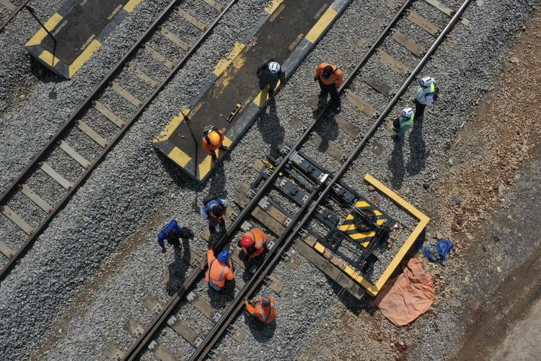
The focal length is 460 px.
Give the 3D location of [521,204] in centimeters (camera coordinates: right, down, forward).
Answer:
(614, 59, 1112)

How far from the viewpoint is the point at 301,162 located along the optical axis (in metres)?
10.8

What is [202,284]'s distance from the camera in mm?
10398

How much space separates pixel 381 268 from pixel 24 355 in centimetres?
837

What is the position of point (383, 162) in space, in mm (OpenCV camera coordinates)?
(2687, -421, 10836)

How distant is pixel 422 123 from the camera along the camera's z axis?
1102cm

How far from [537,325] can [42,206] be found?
1194cm

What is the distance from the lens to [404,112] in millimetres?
10258

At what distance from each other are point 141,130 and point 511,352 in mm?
10157

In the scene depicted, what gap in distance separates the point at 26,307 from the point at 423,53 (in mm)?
11048

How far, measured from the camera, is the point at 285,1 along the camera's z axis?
38.0 ft

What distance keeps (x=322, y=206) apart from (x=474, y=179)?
3941 millimetres

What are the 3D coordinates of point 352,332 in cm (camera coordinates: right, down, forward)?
(191, 354, 1062)

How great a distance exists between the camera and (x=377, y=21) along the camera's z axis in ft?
37.4

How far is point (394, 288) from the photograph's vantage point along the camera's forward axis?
35.4ft

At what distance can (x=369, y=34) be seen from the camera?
1136 cm

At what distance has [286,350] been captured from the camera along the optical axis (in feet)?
33.3

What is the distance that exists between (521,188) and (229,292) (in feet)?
24.8
